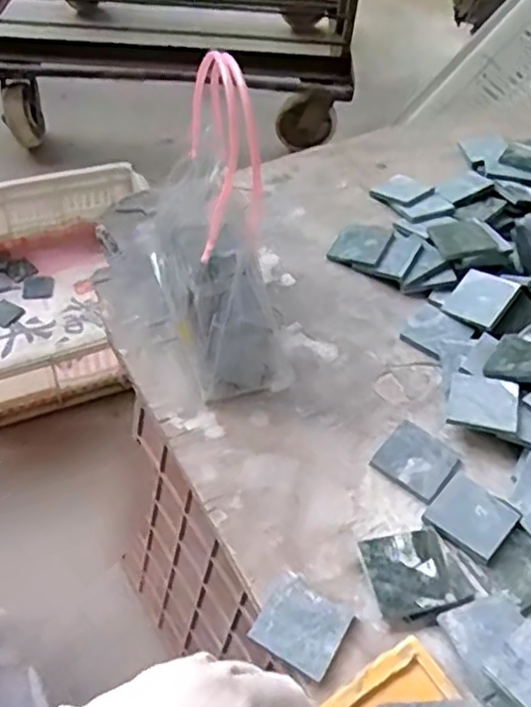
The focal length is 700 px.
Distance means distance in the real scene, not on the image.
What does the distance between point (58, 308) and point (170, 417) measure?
0.641m

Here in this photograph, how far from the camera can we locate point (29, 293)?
110.4 cm

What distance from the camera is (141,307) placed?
57.3 centimetres

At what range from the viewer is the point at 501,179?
70.8cm

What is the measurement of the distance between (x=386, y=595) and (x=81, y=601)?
0.589m

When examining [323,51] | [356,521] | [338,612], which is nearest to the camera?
[338,612]

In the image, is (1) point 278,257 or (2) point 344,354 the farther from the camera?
(1) point 278,257

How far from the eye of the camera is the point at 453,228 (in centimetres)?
62.9

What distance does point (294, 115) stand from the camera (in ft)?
4.308

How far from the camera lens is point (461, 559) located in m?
0.469

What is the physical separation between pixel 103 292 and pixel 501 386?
0.328 metres

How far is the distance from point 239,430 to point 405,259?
8.76 inches

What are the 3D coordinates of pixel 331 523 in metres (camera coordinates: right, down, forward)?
(0.044, 0.115, 0.485)

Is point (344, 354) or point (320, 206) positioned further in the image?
point (320, 206)

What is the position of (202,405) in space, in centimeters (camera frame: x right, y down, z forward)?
(-4.8, 3.9, 53.4)

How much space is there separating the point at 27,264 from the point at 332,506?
817mm

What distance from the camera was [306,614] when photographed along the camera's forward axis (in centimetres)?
43.8

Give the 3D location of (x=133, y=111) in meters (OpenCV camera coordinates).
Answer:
(-0.276, -0.507, 1.438)

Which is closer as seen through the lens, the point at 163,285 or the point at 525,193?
the point at 163,285

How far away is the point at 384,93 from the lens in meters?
1.554

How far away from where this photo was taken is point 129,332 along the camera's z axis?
0.563 m

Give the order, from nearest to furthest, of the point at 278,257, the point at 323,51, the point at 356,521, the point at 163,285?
the point at 356,521 → the point at 163,285 → the point at 278,257 → the point at 323,51

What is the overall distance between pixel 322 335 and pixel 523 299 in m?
0.171
